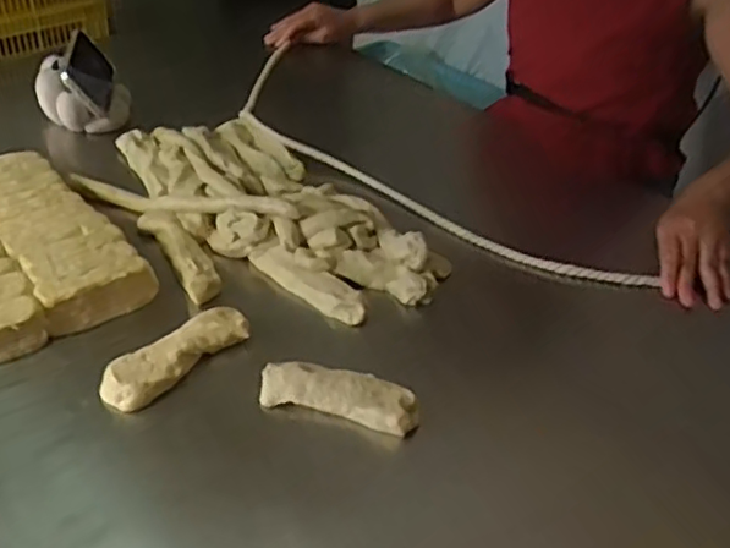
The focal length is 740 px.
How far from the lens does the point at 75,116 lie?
0.973 meters

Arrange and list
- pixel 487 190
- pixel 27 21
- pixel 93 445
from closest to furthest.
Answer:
pixel 93 445
pixel 487 190
pixel 27 21

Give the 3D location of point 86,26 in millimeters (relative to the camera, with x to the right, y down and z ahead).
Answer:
(-803, -713, 2125)

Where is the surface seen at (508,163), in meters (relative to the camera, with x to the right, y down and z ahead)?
(0.240, -0.186, 1.239)

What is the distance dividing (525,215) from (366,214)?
483 mm

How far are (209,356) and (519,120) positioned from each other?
71.4cm

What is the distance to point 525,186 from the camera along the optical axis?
1214mm

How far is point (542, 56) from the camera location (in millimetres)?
1140

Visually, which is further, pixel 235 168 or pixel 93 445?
pixel 235 168

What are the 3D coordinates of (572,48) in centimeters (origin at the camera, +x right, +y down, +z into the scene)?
(30.9, -33.5, 109.7)

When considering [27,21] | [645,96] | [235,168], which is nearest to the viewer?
[235,168]

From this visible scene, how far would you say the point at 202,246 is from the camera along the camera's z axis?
0.814 m

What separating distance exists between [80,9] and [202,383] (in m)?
1.791

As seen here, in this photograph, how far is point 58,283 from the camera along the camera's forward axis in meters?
0.700

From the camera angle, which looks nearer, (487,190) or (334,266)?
(334,266)

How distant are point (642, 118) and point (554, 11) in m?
0.208

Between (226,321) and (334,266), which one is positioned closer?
(226,321)

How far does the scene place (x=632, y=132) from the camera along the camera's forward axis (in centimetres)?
106.9

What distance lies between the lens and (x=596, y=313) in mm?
817

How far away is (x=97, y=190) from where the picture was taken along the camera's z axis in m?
0.864

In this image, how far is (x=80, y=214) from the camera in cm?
78.5

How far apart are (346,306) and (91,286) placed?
0.806ft

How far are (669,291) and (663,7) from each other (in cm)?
44.3
